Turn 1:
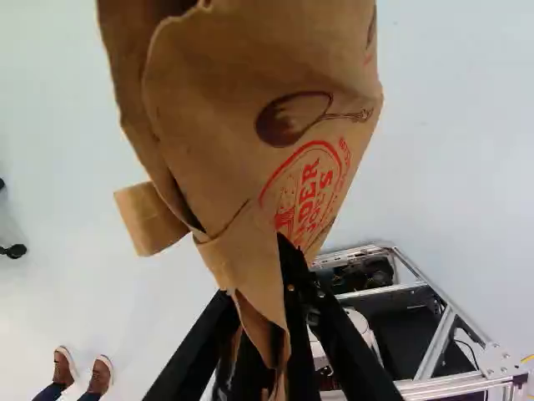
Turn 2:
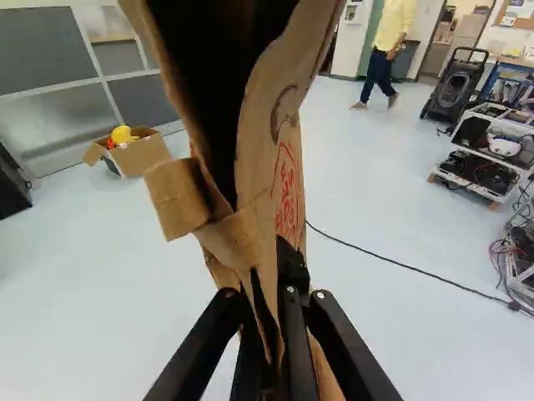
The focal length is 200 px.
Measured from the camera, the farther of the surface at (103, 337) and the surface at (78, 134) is the surface at (78, 134).
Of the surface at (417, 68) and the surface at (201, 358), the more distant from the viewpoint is the surface at (417, 68).
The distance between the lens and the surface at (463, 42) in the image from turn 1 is 64.0cm.
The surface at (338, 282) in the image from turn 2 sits 110.2cm from the camera.
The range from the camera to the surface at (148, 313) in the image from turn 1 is 107.7cm.
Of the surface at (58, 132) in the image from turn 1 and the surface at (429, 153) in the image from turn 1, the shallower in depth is the surface at (429, 153) in the image from turn 1.
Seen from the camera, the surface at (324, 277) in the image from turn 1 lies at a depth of 77.7cm.
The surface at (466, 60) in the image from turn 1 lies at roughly 64.6cm from the camera.
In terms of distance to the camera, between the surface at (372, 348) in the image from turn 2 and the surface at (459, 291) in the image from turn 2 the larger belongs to the surface at (459, 291) in the image from turn 2.
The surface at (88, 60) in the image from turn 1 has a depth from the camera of 80.4cm.
